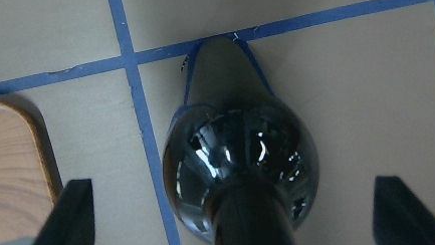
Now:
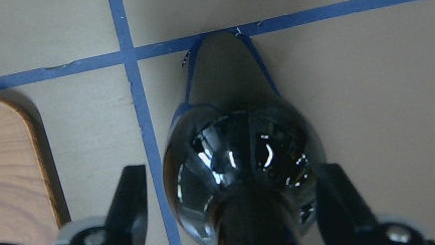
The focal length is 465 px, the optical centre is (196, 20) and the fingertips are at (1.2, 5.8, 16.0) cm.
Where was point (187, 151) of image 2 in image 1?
[185, 149]
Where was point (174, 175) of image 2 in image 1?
[173, 172]
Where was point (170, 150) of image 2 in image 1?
[168, 149]
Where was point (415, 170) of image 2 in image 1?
[409, 171]
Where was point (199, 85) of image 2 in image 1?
[197, 87]
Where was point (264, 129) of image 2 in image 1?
[258, 126]
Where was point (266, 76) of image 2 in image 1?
[262, 78]
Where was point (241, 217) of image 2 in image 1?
[236, 209]
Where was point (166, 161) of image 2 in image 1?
[165, 160]
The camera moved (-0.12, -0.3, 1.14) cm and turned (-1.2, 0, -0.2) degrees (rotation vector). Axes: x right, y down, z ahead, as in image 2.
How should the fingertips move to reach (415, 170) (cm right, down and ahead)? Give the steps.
Same point in image 1: (409, 171)
Lens distortion: small
Corrected for the turn = (409, 171) rotated by (1.2, 0, 0.2) degrees = (407, 161)
Disparity in y = 161 - 170 = -9 px, too small to triangulate
Estimated depth ≈ 36.5 cm
Right of the camera = (x - centre x) × depth / focal length = (415 - 196) × 36.5 / 465 = 17.2 cm
Down from the camera = (y - centre y) × depth / focal length = (170 - 20) × 36.5 / 465 = 11.8 cm
Offset = (right, down, depth) - fingertips = (17.2, 11.8, 36.5) - (1.2, 5.8, 16.0) = (16.0, 6.0, 20.5) cm
Would closing now pinch that exact spot? no
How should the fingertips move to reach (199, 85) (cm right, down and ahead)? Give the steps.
Same point in image 1: (197, 87)
Lens distortion: small
Corrected for the turn = (197, 87) rotated by (1.2, 0, 0.2) degrees = (197, 77)
Disparity in y = 77 - 85 = -8 px, too small to triangulate
Estimated depth ≈ 25.3 cm
Right of the camera = (x - centre x) × depth / focal length = (199 - 196) × 25.3 / 465 = 0.2 cm
Down from the camera = (y - centre y) × depth / focal length = (85 - 20) × 25.3 / 465 = 3.5 cm
Offset = (right, down, depth) - fingertips = (0.2, 3.5, 25.3) - (1.2, 5.8, 16.0) = (-1.0, -2.3, 9.3) cm
Would closing now pinch that exact spot? no
